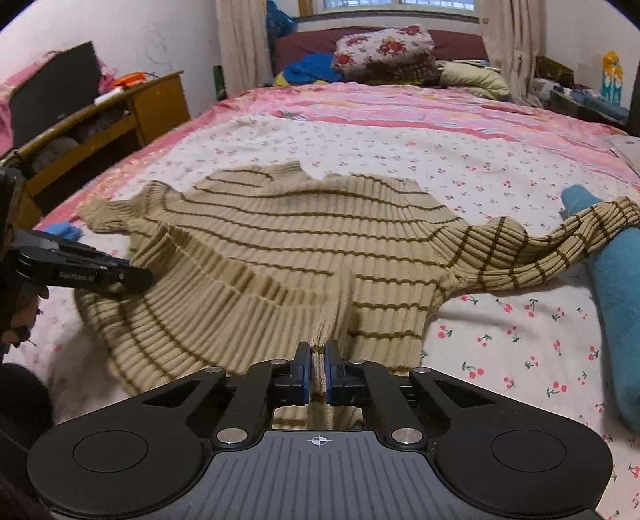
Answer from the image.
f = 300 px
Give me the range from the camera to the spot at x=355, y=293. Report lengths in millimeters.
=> about 246 mm
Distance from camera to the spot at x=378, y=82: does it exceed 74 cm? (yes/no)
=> yes
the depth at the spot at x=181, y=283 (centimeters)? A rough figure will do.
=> about 27 cm
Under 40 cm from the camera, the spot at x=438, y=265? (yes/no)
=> yes
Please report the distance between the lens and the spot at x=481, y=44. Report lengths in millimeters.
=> about 1317 mm
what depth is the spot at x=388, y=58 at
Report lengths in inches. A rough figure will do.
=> about 51 in
